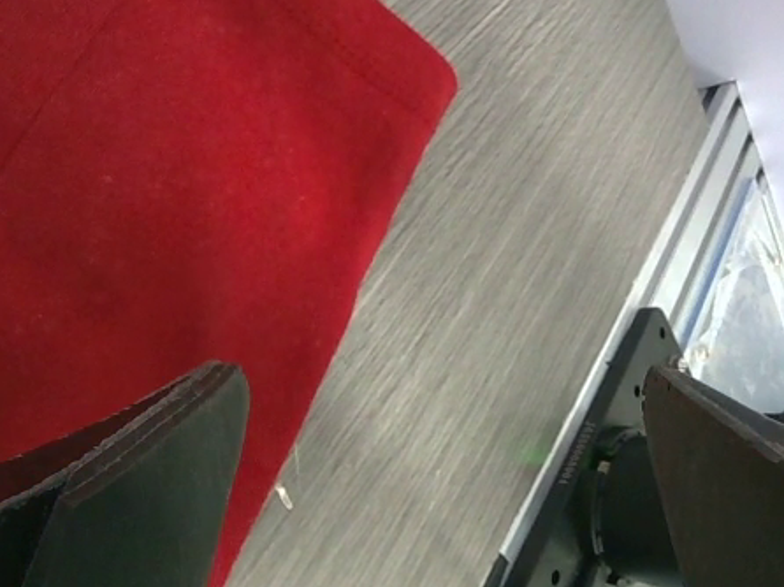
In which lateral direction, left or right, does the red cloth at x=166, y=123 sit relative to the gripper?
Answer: left
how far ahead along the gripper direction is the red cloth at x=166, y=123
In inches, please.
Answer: 2.4 in
